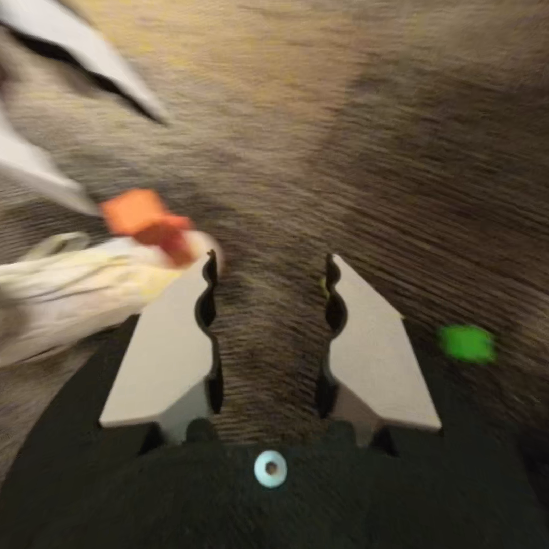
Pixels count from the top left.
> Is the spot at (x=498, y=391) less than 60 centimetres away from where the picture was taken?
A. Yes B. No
A. Yes
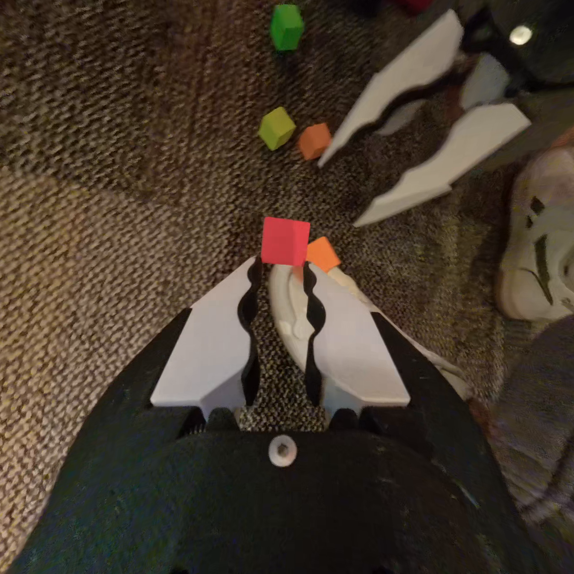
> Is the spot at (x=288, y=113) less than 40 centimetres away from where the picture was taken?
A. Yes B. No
A. Yes
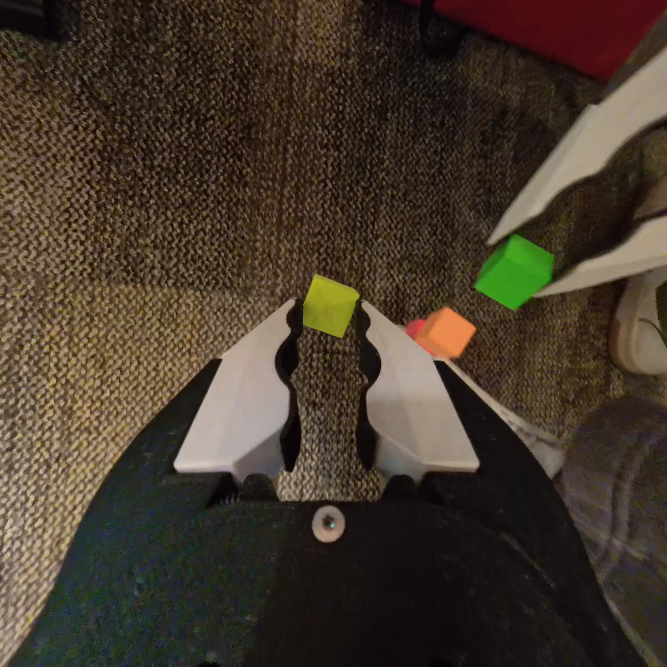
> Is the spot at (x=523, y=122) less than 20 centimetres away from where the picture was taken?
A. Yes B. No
B. No
